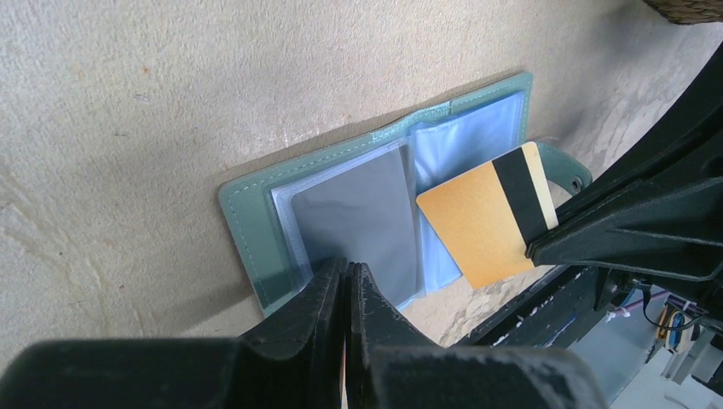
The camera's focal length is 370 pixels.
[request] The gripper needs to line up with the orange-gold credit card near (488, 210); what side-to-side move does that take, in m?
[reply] right: 0.065 metres
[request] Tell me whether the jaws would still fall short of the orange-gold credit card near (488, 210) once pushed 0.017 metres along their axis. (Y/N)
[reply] Y
